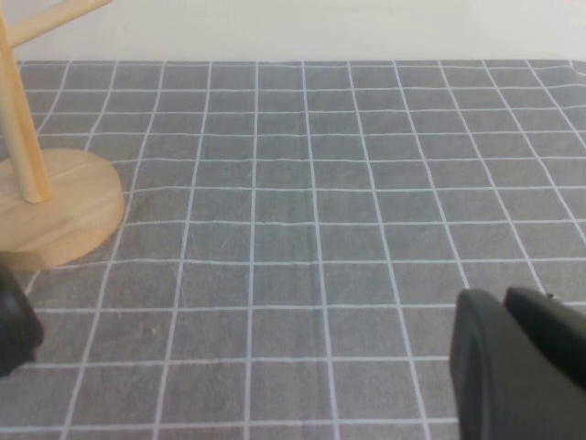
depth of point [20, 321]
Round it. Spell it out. thirty centimetres
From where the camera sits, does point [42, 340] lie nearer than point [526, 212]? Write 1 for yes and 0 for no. 1
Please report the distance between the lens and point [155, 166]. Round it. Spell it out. forty-seven centimetres
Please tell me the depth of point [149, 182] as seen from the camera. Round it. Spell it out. forty-five centimetres
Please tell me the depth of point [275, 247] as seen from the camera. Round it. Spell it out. forty centimetres
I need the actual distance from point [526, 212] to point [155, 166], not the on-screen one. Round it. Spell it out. thirty centimetres
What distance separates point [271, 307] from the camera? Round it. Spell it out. thirty-six centimetres
